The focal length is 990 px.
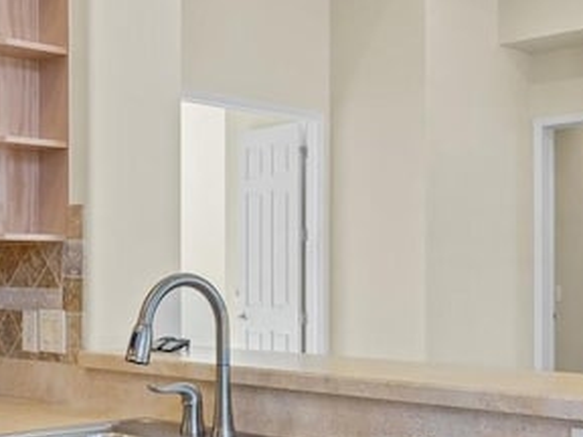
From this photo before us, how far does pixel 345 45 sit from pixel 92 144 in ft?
11.3

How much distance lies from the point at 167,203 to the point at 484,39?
12.0ft

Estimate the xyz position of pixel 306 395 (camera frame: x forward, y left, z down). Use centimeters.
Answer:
(207, -3, 37)

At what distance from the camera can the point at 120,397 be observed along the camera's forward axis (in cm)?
251

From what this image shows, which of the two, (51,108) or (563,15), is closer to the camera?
(51,108)

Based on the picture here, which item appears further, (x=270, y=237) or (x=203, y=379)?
(x=270, y=237)

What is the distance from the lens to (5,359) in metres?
2.90

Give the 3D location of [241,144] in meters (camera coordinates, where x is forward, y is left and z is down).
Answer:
(6.22, 0.31, -0.46)

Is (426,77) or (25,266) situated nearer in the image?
(25,266)

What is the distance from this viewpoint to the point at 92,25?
2.74 m

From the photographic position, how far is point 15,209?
2.80 metres

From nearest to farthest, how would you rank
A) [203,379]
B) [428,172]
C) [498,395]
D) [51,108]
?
[498,395]
[203,379]
[51,108]
[428,172]

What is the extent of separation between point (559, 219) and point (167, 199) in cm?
504

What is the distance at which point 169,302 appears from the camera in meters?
2.81

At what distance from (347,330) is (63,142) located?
10.7ft

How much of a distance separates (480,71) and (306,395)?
4.24m

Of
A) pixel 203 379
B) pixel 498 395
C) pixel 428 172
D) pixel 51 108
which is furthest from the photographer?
pixel 428 172

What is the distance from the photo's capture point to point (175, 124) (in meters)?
2.93

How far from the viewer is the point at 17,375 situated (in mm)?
2848

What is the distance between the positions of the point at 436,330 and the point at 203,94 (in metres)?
1.83

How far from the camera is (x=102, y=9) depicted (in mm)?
2768

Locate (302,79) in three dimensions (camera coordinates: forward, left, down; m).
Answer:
(5.86, -0.06, -0.80)

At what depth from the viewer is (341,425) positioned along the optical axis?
2.00 meters
